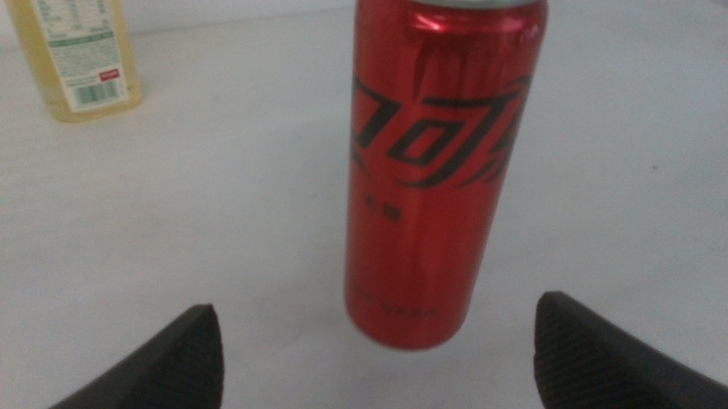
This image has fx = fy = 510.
Query: Looking at the front of a transparency of this image, is the can at (437, 170) on the left or right of the yellow bottle at (74, 57)?
Result: right
Query: Suppose a depth sensor read the can at (437, 170) as exactly as far away as the yellow bottle at (74, 57), and the reading for the yellow bottle at (74, 57) was accurate. Was the reading for the can at (437, 170) too low or too high?
Result: too high
Query: When the yellow bottle at (74, 57) is spotted after the can at (437, 170) during a straight side-to-side glance across the photo, toward which side, right or left, is the glance moving?
Result: left
